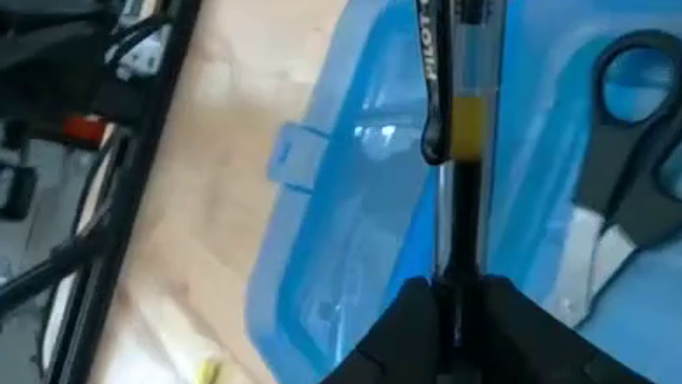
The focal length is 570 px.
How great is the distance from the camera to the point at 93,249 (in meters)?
0.566

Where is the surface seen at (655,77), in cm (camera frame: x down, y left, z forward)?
(-4.2, -11.4, 19.3)

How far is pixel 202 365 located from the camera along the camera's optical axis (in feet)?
1.350

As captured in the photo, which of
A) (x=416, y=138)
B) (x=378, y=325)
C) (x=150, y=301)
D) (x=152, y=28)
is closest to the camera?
(x=378, y=325)

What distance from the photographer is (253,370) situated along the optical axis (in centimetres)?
36.2

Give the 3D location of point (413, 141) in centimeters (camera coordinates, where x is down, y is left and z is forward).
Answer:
(-2.6, -3.8, 28.9)

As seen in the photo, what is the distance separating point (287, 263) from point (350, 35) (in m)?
0.137

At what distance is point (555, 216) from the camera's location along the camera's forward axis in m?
0.214

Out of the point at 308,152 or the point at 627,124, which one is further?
the point at 308,152

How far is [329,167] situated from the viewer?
1.083 ft

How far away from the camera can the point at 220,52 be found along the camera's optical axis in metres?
0.494

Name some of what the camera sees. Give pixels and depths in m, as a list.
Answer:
- black pen [453, 47]: 0.088 m

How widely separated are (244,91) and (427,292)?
37.5cm

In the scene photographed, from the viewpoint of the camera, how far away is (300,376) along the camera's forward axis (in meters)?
0.293

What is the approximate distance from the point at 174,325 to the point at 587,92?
1.194ft

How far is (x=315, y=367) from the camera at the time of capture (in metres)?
0.294

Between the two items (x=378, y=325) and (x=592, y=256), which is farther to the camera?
(x=592, y=256)

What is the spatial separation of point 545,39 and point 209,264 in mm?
298
